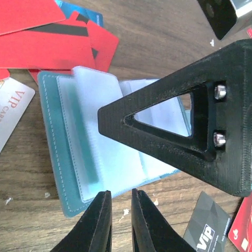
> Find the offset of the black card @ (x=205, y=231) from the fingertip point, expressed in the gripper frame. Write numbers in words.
right nine centimetres / down twelve centimetres / forward eight centimetres
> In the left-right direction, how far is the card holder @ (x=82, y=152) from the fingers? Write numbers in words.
left three centimetres
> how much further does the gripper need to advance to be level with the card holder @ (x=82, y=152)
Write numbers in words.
six centimetres
